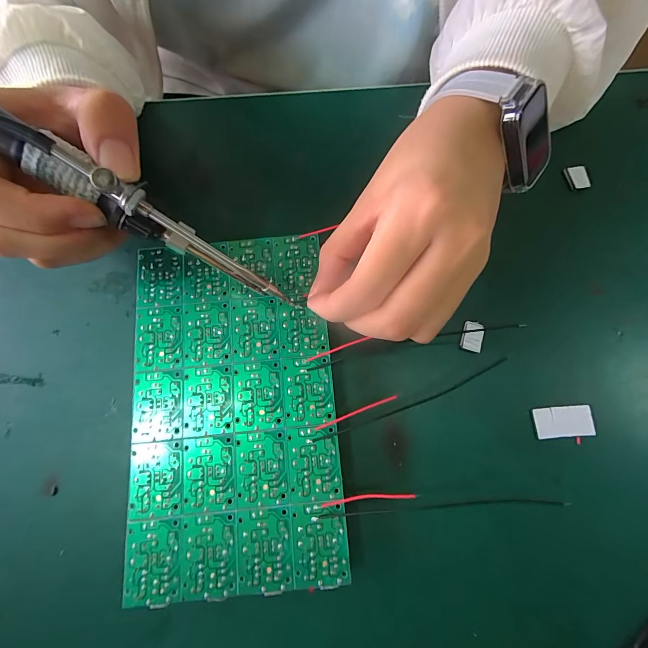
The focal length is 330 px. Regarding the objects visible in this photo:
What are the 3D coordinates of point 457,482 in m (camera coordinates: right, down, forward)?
(0.070, 0.083, 0.175)

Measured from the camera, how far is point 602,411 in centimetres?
17.8

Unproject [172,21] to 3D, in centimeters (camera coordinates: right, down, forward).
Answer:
(-10.7, -21.4, 23.6)

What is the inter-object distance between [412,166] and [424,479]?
0.15 metres

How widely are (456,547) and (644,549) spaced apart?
9.0 cm

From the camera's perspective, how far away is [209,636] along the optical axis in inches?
6.39

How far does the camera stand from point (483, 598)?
6.38 inches

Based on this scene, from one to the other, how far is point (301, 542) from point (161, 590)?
0.07 meters

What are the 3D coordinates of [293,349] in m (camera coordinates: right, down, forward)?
(-0.016, 0.014, 0.176)

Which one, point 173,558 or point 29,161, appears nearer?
point 29,161

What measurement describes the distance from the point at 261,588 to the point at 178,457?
0.231ft

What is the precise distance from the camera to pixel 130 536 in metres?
0.16

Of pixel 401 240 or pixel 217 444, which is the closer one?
pixel 401 240

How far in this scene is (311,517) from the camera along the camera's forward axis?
0.518ft

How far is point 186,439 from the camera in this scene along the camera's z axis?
0.17 meters

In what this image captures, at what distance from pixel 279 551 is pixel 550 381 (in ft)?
0.55

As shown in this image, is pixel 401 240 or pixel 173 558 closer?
pixel 401 240

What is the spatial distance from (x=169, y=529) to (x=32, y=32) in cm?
26.4

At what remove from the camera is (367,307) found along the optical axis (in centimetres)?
14.3

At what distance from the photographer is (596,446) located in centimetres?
17.5

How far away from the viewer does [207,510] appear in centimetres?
15.9
